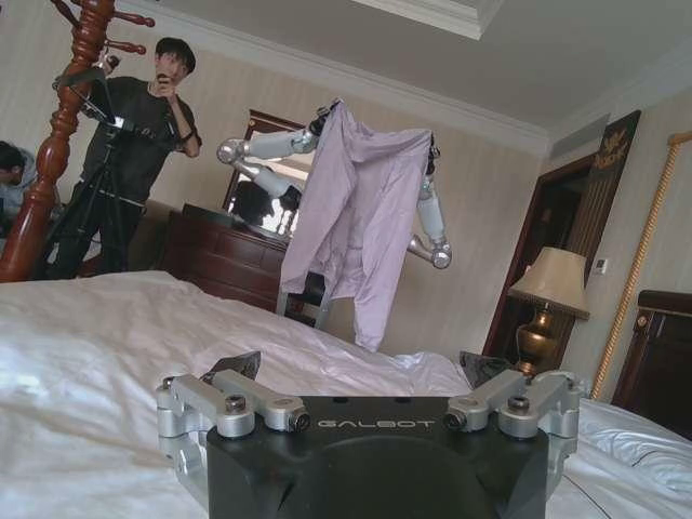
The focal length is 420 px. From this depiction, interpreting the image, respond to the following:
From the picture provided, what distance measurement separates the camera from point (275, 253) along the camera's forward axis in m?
3.199

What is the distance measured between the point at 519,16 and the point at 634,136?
0.969 m

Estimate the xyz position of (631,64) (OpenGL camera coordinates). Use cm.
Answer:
(171.8, 117.1, -246.6)

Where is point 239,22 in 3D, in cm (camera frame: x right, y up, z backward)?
(-82.9, 197.1, -343.4)

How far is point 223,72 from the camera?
3660mm

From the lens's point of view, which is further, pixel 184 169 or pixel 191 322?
pixel 184 169

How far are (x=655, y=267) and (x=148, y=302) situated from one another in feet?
7.118

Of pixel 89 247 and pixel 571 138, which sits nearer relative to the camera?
pixel 89 247

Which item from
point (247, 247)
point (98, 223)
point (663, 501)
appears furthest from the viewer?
point (247, 247)

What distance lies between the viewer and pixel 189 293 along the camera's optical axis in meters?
1.586

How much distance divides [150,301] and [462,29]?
2508 mm

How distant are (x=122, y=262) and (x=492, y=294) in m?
2.873

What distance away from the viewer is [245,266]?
3.207 metres

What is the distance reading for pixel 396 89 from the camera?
366.2 centimetres

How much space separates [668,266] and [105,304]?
2231 millimetres

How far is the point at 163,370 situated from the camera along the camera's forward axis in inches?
30.01

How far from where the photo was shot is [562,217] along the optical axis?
3.504 m

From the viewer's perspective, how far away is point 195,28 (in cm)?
365.3

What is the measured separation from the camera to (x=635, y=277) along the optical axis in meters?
2.067

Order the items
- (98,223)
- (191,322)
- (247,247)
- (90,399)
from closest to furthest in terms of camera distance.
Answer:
(90,399) → (191,322) → (98,223) → (247,247)

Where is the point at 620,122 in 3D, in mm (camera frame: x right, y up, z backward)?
(1725, 865, -2583)

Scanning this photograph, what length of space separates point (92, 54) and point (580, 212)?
9.045ft

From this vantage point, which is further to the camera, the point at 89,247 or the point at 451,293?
the point at 451,293
